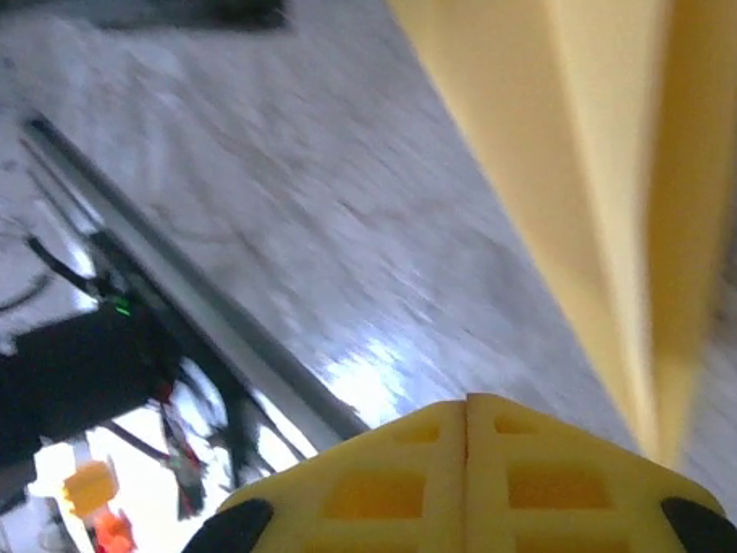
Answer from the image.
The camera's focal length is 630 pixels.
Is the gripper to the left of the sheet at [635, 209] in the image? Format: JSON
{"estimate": true}
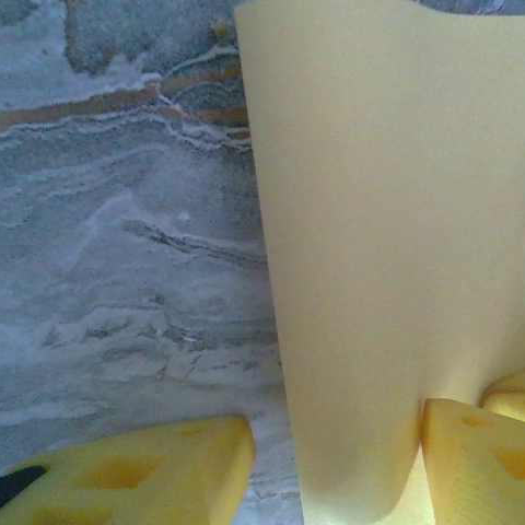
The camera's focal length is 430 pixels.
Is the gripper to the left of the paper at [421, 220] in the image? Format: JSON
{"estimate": true}
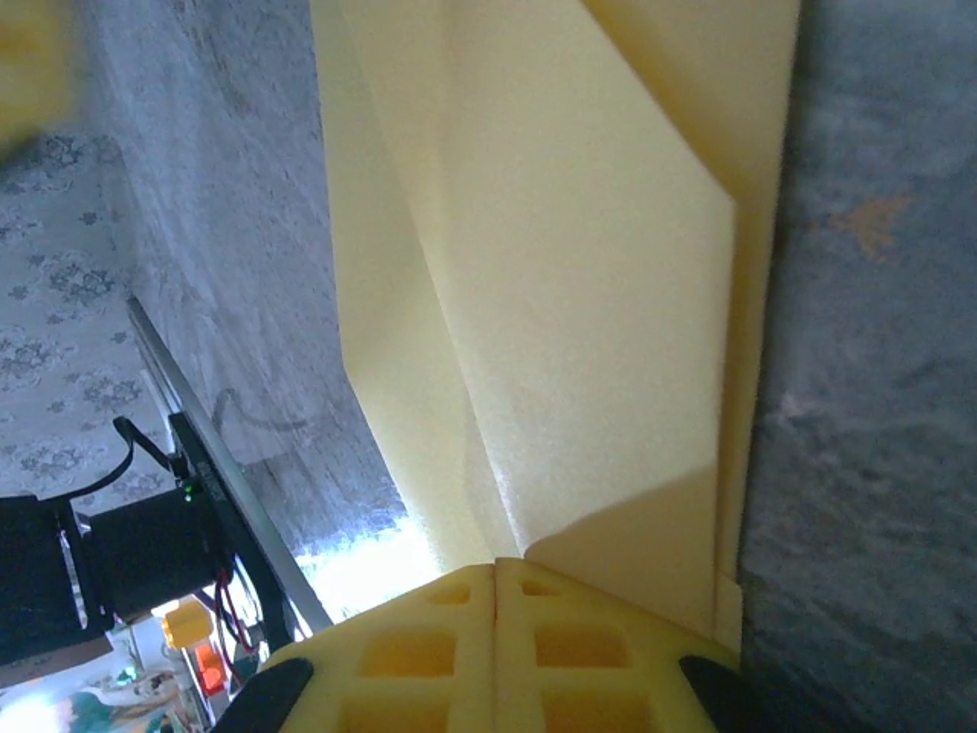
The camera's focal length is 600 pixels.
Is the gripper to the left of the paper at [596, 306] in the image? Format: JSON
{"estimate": true}
